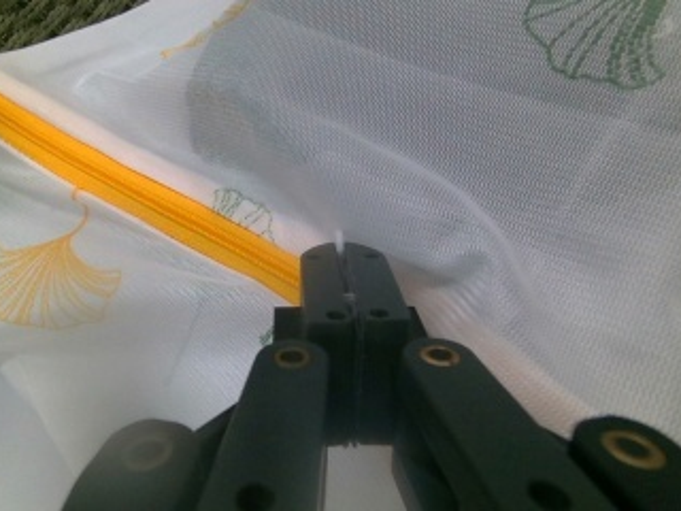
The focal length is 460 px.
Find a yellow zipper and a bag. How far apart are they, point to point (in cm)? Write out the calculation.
Yellow zipper: pixel (167, 209), depth ≈ 14.3 cm
Bag: pixel (120, 205), depth ≈ 15.0 cm
Offset across the image ≈ 1.7 cm
Depth offset = 15.0 - 14.3 = 0.7 cm
Straight-line distance = √(offset across the image² + depth offset²) = √(1.7² + 0.7²) = 1.8 cm
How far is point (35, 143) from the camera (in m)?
0.158
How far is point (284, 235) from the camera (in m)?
0.128
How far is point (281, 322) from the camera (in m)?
0.088
